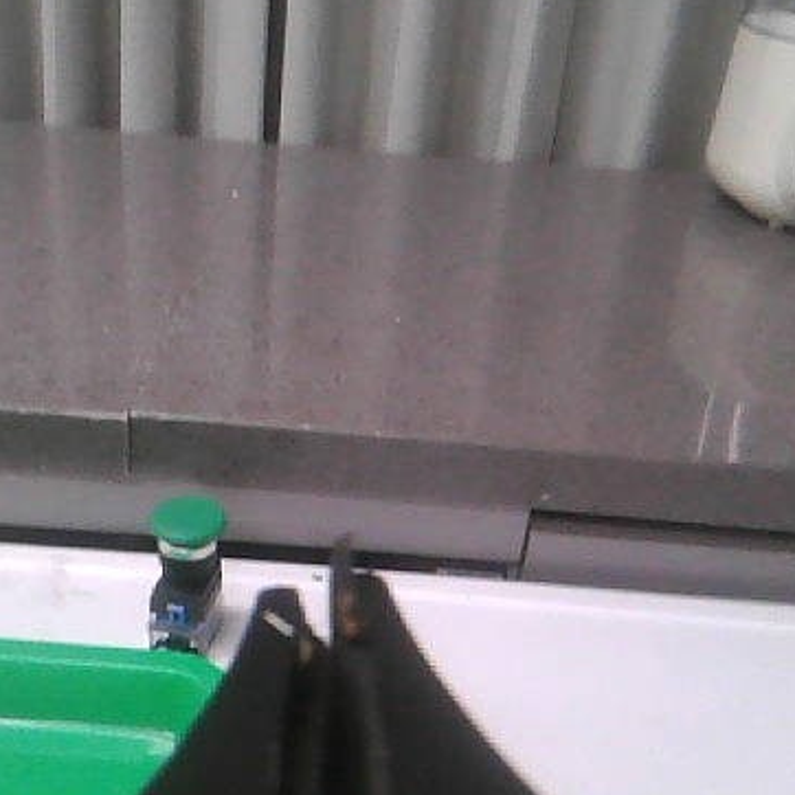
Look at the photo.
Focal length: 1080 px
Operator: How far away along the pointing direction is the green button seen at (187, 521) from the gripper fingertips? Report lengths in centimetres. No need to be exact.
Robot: 37 centimetres.
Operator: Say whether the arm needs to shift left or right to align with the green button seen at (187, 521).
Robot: Left.
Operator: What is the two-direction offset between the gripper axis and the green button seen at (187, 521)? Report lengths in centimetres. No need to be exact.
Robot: Left: 6 centimetres; down: 19 centimetres.
